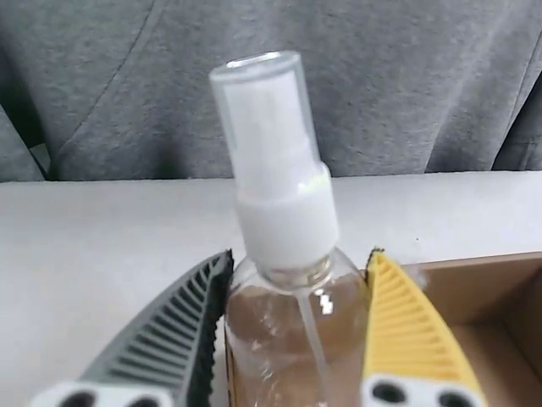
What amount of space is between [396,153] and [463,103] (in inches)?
2.72

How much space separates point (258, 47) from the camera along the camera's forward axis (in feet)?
0.952

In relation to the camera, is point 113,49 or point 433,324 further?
point 113,49

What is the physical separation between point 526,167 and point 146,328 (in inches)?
16.15

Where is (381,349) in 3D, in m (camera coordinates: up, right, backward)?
(-0.034, 0.026, -0.091)

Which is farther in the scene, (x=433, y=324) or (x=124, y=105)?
(x=124, y=105)

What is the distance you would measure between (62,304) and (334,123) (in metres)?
0.250

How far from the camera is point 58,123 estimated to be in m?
0.312

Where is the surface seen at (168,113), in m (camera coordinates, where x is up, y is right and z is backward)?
(0.078, -0.086, -0.319)

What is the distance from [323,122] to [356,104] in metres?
0.031

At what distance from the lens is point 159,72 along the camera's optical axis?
0.298 metres

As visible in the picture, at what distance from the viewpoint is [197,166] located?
1.149ft

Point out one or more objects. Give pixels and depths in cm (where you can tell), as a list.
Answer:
- cardboard box (483, 297)
- white table (110, 220): 29.2 cm
- grey cloth (381, 85): 31.7 cm
- clear bottle (288, 339)

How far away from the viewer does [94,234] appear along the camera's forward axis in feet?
0.920

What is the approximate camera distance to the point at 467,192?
350mm

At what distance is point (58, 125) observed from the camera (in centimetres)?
31.4

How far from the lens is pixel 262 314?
0.360 feet
